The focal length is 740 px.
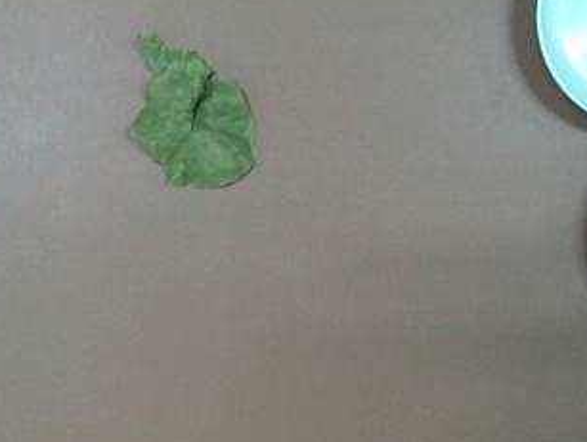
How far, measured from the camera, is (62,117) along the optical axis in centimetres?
64.7

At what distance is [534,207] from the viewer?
690mm

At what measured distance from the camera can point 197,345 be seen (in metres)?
0.673

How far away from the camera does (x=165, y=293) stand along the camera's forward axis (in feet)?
2.189

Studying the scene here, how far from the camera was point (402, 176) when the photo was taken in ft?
2.222

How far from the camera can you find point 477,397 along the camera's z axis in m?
0.699

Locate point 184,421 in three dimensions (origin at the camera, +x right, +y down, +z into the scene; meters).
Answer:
(-0.102, 0.186, 0.678)

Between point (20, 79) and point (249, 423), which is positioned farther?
point (249, 423)

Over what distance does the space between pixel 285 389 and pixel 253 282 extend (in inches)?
4.10

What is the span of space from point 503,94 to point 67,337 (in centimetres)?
45.0

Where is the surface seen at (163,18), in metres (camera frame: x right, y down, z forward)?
(-0.115, -0.179, 0.648)

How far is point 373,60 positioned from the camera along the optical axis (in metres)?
0.667

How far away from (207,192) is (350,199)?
0.129 metres

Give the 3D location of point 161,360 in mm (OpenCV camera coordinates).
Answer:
(-122, 128, 672)

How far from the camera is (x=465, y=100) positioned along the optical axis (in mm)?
677

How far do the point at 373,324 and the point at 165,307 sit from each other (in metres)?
0.191

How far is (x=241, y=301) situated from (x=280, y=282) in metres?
0.039

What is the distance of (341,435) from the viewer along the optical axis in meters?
0.691

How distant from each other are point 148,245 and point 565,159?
0.383m

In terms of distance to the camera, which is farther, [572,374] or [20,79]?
[572,374]
